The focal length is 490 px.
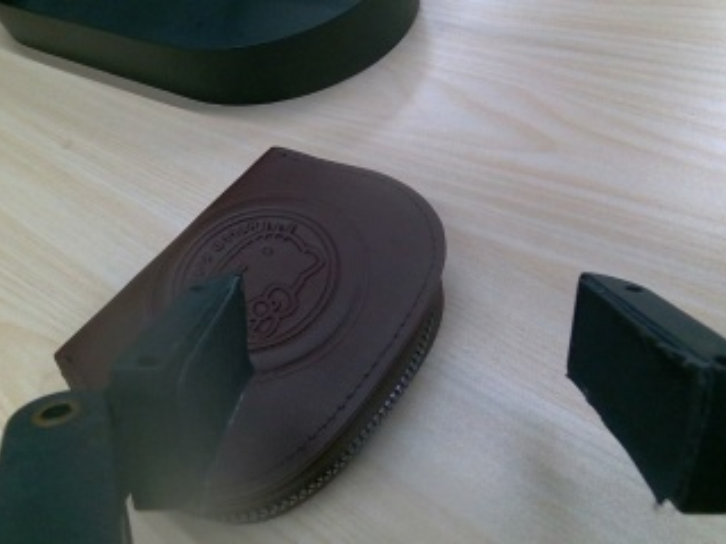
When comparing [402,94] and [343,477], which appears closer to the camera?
[343,477]

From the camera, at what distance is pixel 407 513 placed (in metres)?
0.127

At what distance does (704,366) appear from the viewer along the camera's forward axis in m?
0.065

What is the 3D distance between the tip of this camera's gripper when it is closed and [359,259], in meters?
0.031

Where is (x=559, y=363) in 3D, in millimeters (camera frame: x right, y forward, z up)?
(57, 142, -27)

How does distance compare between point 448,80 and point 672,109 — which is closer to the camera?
point 672,109

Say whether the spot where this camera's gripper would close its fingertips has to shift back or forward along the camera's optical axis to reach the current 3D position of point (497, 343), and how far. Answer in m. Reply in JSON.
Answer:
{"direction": "forward", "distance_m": 0.036}

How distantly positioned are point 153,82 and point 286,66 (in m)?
0.079

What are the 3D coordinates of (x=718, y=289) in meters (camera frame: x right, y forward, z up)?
(0.107, 0.147, -0.005)

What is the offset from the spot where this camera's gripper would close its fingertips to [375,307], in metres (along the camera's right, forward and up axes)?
(-0.006, 0.019, -0.003)

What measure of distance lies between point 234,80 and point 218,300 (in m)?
0.164

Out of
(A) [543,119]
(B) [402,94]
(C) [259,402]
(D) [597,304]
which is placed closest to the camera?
(D) [597,304]

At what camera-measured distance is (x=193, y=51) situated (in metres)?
0.211

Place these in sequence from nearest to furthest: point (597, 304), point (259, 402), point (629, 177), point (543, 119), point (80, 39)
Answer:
1. point (597, 304)
2. point (259, 402)
3. point (629, 177)
4. point (543, 119)
5. point (80, 39)

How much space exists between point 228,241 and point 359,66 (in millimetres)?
121

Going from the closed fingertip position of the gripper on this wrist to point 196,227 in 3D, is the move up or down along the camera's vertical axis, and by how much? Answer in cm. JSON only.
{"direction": "up", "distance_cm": 2.1}

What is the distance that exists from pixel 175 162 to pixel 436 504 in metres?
0.173

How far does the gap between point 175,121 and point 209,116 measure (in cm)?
1.7

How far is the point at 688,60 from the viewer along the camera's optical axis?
0.201m

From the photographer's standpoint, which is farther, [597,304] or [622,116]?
[622,116]

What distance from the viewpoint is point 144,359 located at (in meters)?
0.068

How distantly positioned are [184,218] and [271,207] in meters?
0.056

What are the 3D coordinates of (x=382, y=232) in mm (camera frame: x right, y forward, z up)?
(6, 145, 12)

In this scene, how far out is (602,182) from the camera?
0.175 m

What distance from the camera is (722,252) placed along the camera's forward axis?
6.01 inches

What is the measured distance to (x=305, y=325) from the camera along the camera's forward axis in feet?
0.431

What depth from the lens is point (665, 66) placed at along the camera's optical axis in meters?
0.201
